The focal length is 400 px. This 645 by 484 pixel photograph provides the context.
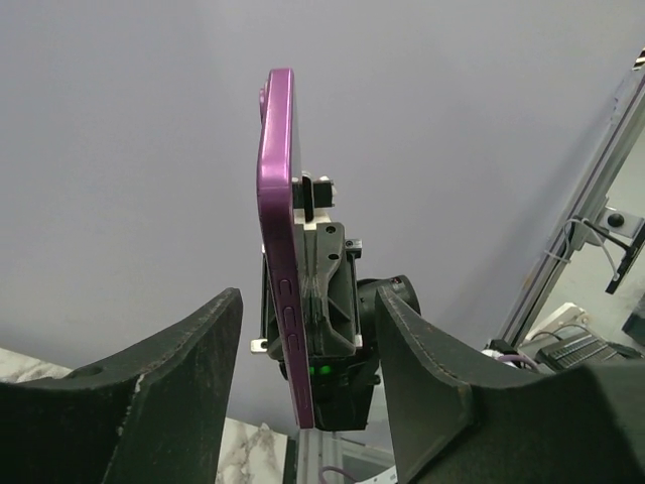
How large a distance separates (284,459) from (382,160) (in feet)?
1.853

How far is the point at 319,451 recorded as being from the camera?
0.770 metres

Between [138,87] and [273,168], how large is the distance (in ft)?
2.147

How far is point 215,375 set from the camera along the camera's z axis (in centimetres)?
11.1

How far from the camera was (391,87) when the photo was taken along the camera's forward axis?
2.072 feet

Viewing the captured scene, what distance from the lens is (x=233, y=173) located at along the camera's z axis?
672 millimetres

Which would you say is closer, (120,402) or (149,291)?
(120,402)

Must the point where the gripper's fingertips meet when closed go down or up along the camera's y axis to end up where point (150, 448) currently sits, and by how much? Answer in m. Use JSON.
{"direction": "down", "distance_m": 0.018}

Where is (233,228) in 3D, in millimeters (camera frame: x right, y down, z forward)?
(-164, -33, 698)

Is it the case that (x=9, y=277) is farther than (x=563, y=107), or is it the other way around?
(x=9, y=277)

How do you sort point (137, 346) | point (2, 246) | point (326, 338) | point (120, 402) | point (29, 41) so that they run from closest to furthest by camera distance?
point (120, 402) < point (137, 346) < point (326, 338) < point (29, 41) < point (2, 246)

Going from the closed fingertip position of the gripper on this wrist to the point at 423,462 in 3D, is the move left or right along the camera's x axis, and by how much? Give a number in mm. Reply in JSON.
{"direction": "right", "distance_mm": 26}

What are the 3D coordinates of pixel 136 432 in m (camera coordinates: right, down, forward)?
(-0.032, 0.031, 0.065)

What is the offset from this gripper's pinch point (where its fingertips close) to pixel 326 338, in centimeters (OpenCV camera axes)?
(0.7, 3.5, 8.4)

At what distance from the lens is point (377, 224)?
27.33 inches

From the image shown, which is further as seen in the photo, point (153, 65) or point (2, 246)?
point (2, 246)

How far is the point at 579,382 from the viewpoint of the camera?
0.036 meters

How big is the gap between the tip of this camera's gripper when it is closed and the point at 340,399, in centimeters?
25.3

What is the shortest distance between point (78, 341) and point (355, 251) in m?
0.681

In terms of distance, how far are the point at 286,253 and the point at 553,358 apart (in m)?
0.666

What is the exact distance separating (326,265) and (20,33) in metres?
0.671

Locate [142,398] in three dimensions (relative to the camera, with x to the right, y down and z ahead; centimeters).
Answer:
(-3.2, 2.6, 6.7)

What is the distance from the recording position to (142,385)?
0.221 ft

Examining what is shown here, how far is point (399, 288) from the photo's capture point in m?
0.372

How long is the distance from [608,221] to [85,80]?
0.883 meters

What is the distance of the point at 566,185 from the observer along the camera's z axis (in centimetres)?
67.8

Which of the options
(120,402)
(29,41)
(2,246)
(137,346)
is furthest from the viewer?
(2,246)
